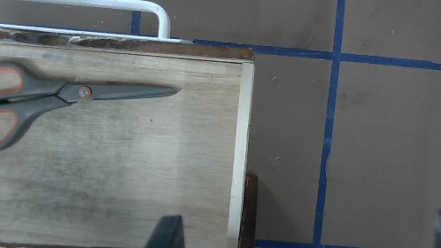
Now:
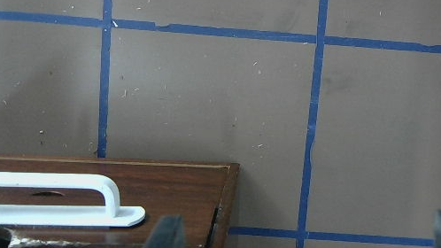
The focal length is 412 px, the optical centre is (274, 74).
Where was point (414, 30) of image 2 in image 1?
[425, 49]
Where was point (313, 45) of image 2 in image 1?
[330, 61]
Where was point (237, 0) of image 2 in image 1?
[258, 18]
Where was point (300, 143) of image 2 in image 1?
[316, 156]
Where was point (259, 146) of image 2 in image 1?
[277, 159]
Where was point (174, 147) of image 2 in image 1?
hidden
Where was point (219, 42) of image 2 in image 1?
hidden
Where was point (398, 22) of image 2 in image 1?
[409, 41]
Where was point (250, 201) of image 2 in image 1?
[266, 213]
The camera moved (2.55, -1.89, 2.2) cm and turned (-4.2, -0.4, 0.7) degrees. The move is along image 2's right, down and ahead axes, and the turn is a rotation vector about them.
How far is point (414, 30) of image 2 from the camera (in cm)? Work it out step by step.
Match in image 1: (425, 49)
Lens distortion: small
With the camera's turn undone = (425, 49) rotated by (4.2, 0.4, -0.7) degrees = (429, 17)
Disparity in x = 429 - 414 = 15 px
Pixels from centre = 429 - 274 = 155 px
Depth = (focal length × move right - pixels from centre × move ahead) / disparity = (412 × 2.55 - 155 × 2.2) / 15 = (1050.6 - 341) / 15 = 709.6 / 15 = 47.3 cm
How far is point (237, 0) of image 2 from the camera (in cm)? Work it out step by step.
Match in image 1: (258, 18)
Lens distortion: small
With the camera's turn undone = (258, 18) rotated by (4.2, 0.4, -0.7) degrees = (260, -13)
Disparity in x = 260 - 237 = 23 px
Pixels from centre = 260 - 274 = -14 px
Depth = (focal length × move right - pixels from centre × move ahead) / disparity = (412 × 2.55 - (-14) × 2.2) / 23 = (1050.6 - (-30.8)) / 23 = 1081.4 / 23 = 47.0 cm
